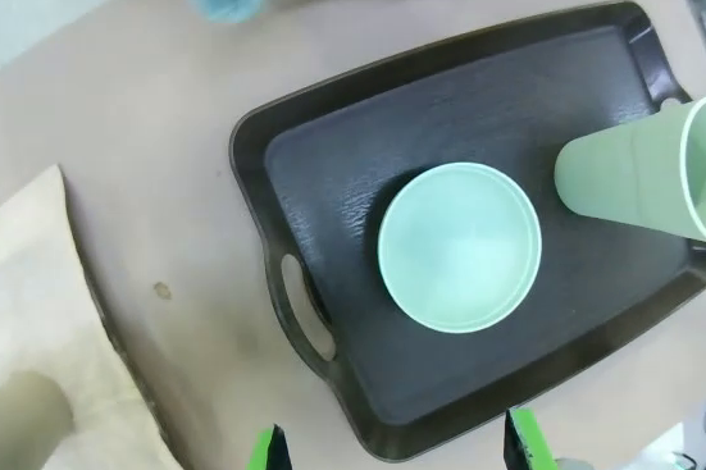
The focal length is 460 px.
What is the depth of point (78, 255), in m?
0.30
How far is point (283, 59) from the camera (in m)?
0.31
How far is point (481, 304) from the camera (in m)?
0.33
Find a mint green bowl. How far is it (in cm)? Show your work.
Position in the image: (459, 236)
Edge pixels: (459, 163), (459, 332)
Apparent size = 332 − 163 = 169 px
Real size ≈ 11.9 cm
Depth = focal length × real size / apparent size = 460 × 11.9 / 169 = 32.4 cm
